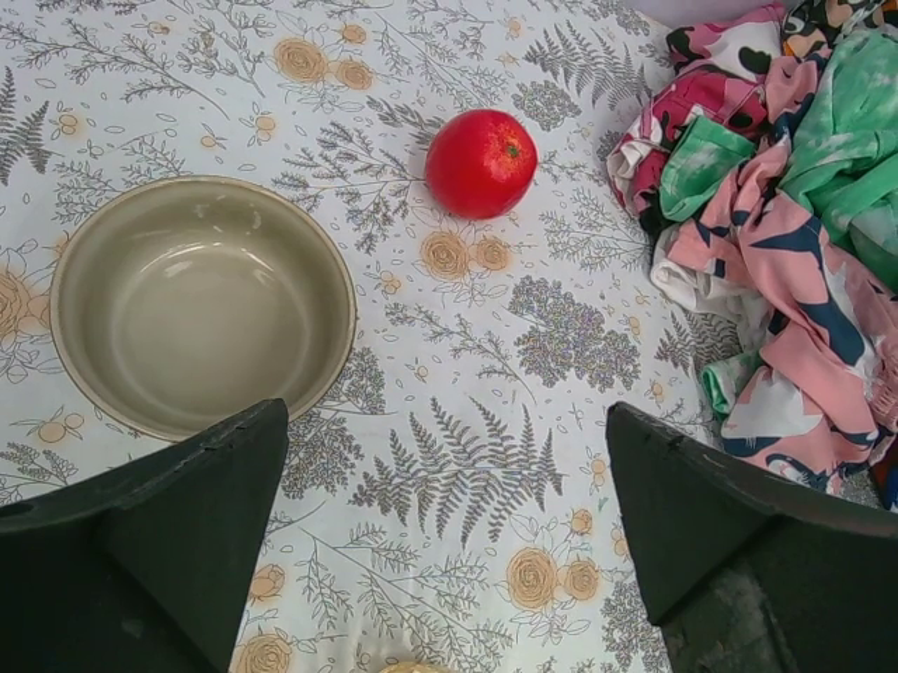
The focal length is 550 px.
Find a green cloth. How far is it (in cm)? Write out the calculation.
Position in the image: (709, 150)
Opposite edges: (660, 203), (730, 130)
Apparent size = sqrt((730 - 660)^2 + (203 - 130)^2) = 101 px
Actual size: about 9.0 cm
Depth = focal length * actual size / apparent size = 550 * 9.0 / 101 = 49.0 cm
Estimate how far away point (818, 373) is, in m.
0.398
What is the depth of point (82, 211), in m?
0.319
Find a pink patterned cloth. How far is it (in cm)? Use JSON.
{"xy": [815, 417], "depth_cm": 40.4}
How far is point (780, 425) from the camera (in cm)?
41.1
